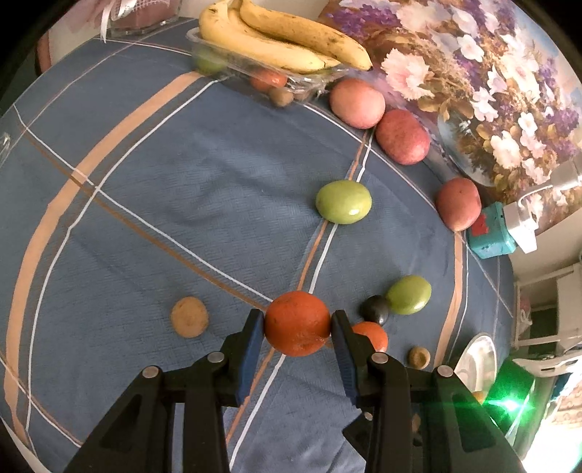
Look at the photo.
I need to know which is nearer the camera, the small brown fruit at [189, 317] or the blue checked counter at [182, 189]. the small brown fruit
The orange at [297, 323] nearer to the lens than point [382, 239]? yes
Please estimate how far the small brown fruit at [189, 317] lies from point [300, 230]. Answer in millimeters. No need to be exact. approx. 110mm
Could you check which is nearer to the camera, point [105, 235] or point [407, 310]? point [105, 235]
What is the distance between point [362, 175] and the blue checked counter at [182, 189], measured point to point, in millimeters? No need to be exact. approx. 182mm
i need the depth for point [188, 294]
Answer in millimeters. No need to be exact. approx. 144mm
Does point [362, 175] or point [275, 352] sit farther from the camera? point [362, 175]
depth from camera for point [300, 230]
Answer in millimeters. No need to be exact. approx. 187mm
